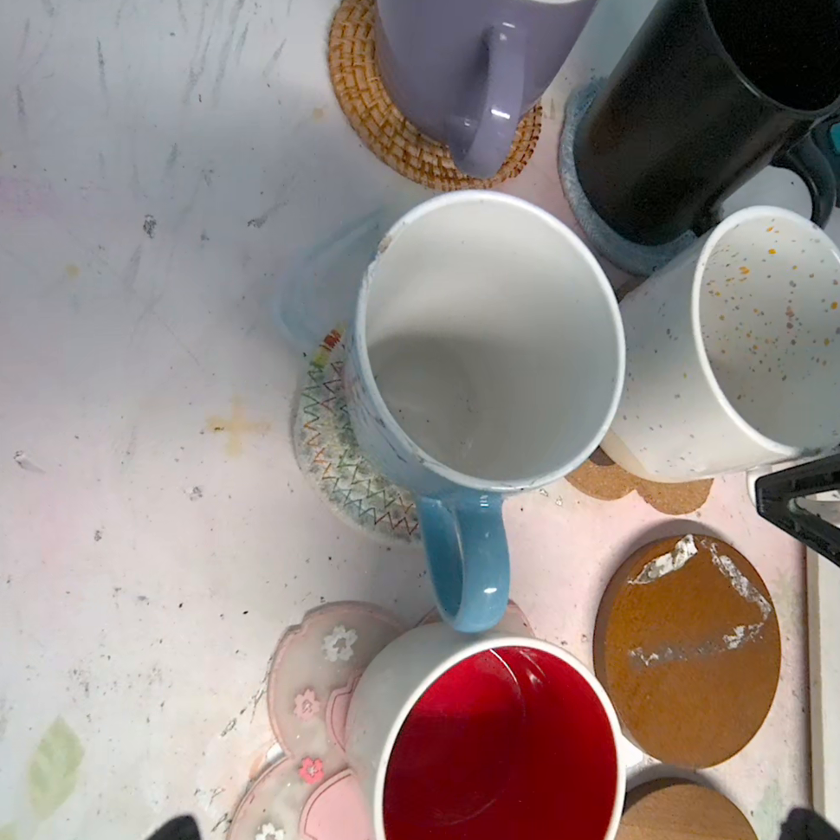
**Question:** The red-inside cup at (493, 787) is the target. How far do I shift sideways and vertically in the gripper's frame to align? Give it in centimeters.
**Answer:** right 0.4 cm and down 12.9 cm

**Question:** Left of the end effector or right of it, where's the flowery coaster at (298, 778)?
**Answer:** left

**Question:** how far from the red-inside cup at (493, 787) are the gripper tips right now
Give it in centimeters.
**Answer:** 17.0 cm

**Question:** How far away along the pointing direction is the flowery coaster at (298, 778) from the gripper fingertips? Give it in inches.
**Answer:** 4.1 in

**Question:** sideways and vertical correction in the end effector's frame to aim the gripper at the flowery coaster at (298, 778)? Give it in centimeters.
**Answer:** left 7.5 cm and down 11.3 cm

